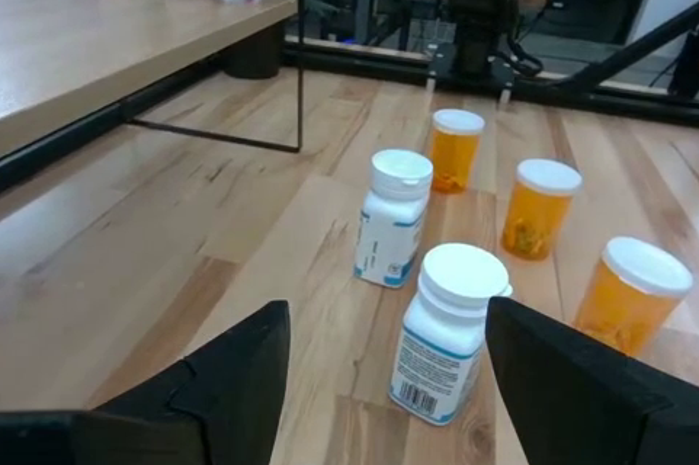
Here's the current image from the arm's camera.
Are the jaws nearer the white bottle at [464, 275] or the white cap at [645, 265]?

the white bottle

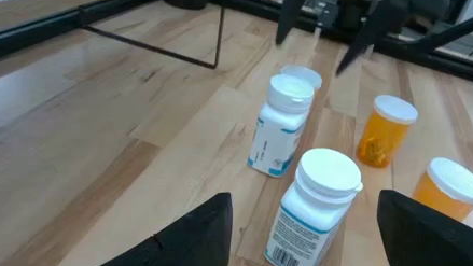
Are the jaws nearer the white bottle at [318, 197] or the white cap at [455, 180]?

the white bottle

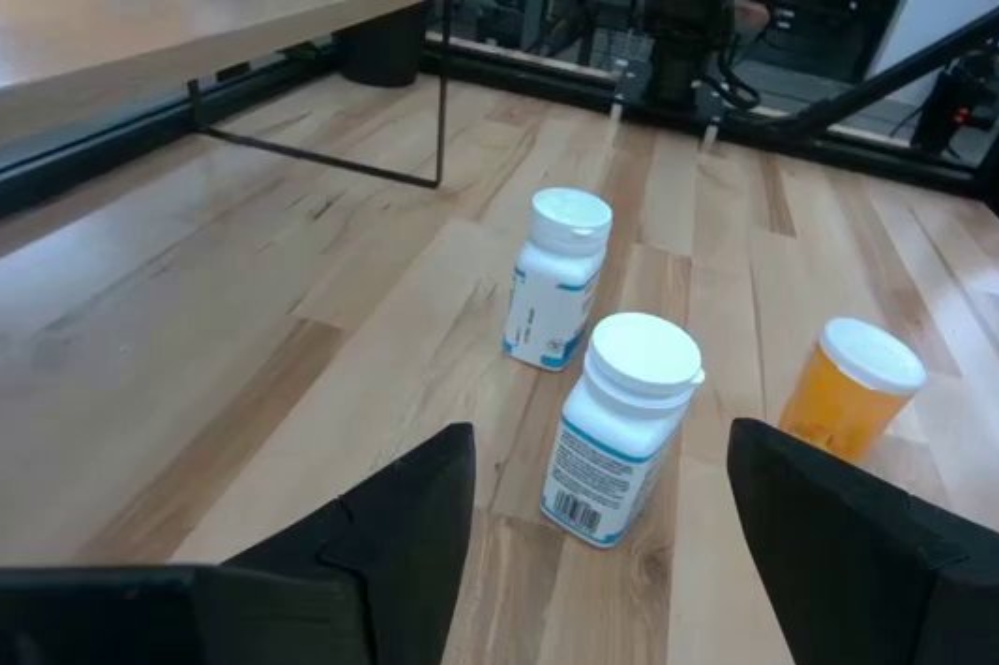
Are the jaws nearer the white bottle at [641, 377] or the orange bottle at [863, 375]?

the white bottle

